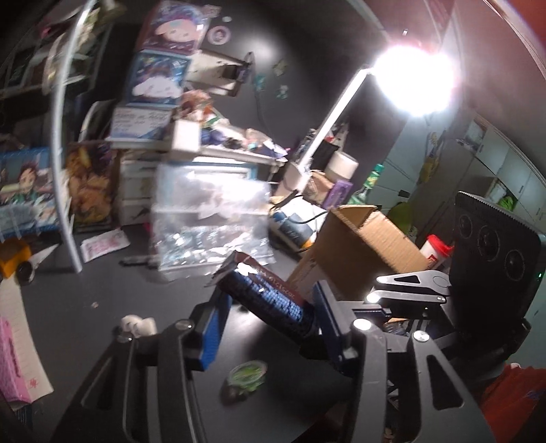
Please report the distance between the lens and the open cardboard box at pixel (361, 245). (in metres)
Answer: Estimated at 0.223 metres.
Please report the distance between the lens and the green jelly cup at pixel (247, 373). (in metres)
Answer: Estimated at 0.199 metres.
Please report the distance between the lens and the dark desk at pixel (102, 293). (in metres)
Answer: Estimated at 0.206 metres.
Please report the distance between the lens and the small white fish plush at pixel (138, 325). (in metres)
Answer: Estimated at 0.186 metres.
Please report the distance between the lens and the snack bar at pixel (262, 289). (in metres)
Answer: Estimated at 0.098 metres.
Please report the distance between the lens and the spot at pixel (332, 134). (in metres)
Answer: Estimated at 0.626 metres.
